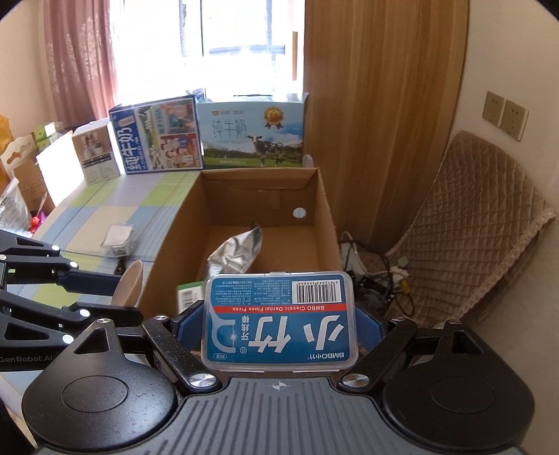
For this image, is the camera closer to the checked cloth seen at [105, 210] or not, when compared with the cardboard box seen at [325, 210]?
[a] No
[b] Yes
a
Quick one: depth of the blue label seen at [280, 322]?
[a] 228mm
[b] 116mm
b
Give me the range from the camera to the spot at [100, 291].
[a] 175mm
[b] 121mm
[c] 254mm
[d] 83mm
a
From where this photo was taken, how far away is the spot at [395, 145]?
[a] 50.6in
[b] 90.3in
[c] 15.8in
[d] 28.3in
d
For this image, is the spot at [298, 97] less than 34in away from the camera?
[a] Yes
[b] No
a
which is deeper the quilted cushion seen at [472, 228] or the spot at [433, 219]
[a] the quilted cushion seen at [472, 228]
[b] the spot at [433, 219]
b
